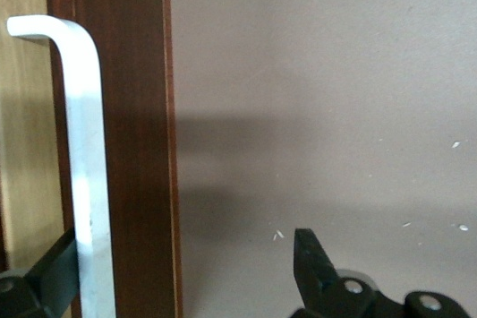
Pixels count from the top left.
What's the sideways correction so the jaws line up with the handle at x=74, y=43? Left 39 millimeters.
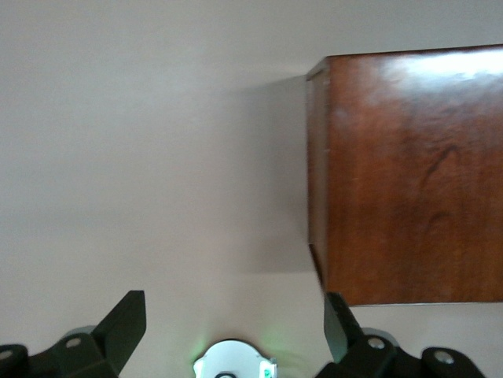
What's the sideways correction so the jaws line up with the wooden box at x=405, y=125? Right 199 millimeters.
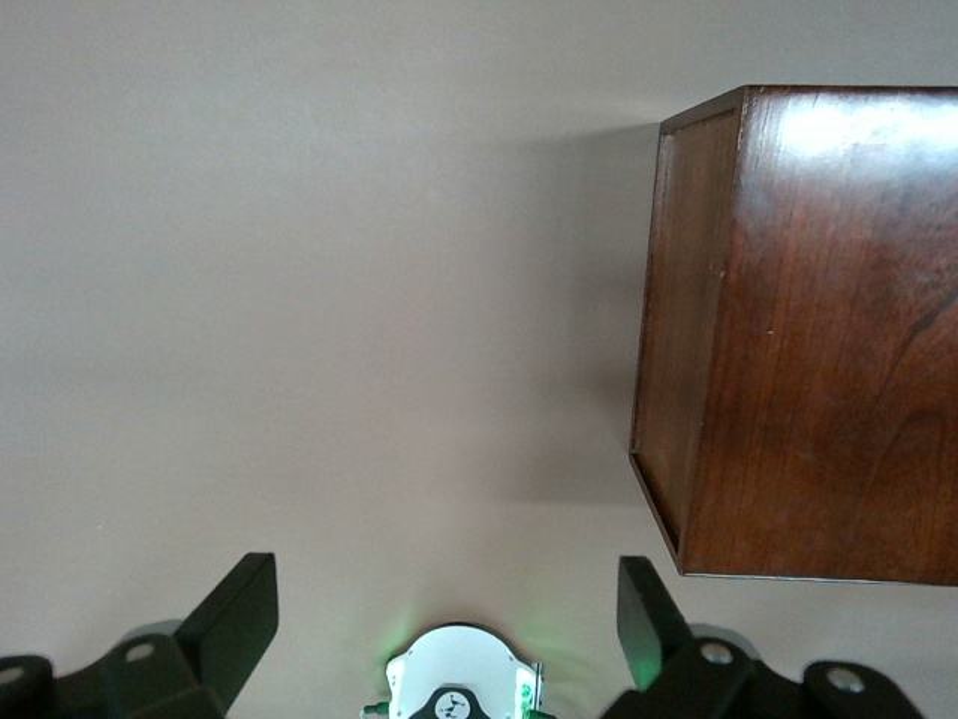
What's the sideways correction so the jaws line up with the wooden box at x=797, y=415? Right 228 millimeters.
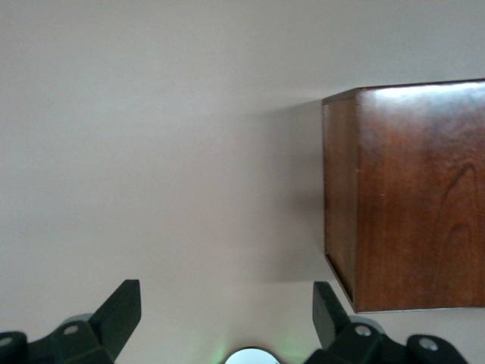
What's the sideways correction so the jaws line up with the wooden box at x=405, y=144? Right 233 millimeters.
